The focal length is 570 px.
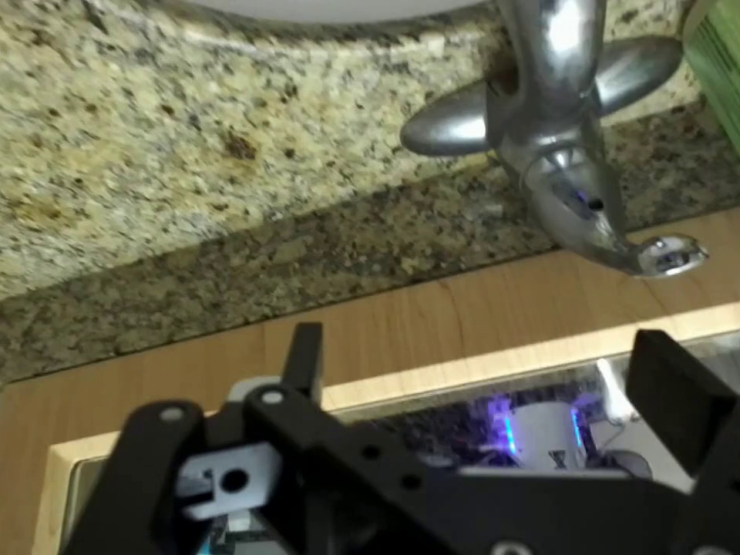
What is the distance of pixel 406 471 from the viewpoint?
0.286 ft

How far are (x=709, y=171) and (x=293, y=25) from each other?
0.24m

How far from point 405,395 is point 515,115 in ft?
0.56

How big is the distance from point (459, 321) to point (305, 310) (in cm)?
10.4

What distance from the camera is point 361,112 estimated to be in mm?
323

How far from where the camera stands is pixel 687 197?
0.32 meters

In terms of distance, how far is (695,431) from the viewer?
128 mm

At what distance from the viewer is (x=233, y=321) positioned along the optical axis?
384 millimetres

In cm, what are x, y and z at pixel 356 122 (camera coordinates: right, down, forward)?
(-0.8, -9.0, 32.9)

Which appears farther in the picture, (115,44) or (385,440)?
(115,44)

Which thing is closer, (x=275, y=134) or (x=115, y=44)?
(x=115, y=44)

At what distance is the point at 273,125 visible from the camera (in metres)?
0.33

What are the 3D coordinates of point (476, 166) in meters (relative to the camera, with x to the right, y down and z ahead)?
(0.070, -0.073, 0.369)

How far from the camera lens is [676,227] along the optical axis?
31.1 cm

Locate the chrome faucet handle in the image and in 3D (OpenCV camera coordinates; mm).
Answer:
[580, 210], at (98, -32, 264)

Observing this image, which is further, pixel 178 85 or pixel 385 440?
pixel 178 85

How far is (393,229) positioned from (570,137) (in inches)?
5.20

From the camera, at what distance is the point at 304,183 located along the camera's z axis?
14.70 inches
